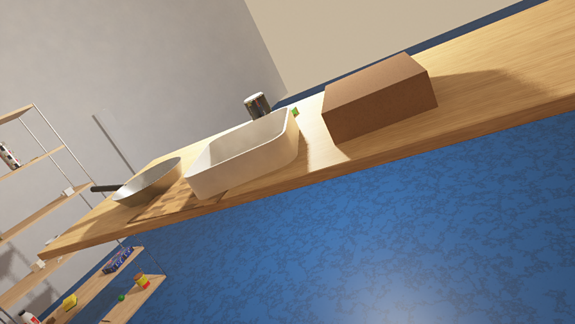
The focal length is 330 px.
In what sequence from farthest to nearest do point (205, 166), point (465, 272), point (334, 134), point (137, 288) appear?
point (137, 288) > point (465, 272) > point (205, 166) > point (334, 134)

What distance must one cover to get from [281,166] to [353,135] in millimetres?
168

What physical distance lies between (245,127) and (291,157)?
29.0 centimetres

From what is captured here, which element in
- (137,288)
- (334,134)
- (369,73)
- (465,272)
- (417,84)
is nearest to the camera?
(417,84)

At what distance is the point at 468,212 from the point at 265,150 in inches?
45.06

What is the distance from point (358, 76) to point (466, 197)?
104.7cm

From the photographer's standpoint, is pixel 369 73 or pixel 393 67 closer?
pixel 393 67

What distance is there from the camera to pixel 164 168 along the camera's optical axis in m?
1.155

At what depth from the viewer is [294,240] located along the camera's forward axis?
1.876 m

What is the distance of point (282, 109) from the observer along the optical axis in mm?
947

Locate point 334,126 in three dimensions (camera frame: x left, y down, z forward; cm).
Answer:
(-9.6, -7.2, 69.1)

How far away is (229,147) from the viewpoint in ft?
3.296

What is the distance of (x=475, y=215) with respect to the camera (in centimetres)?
142.7

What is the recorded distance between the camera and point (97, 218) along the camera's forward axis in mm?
1083

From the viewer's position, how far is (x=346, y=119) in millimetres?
681

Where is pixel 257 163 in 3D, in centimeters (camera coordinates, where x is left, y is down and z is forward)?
(6.5, 0.4, 73.1)

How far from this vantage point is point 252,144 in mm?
993

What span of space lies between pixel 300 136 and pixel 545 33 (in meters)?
0.586

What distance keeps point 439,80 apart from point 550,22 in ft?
0.949

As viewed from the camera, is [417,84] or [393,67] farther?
[393,67]

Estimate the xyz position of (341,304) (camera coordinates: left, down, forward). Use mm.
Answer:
(-216, 567, 1335)

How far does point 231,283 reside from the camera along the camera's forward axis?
1.788m
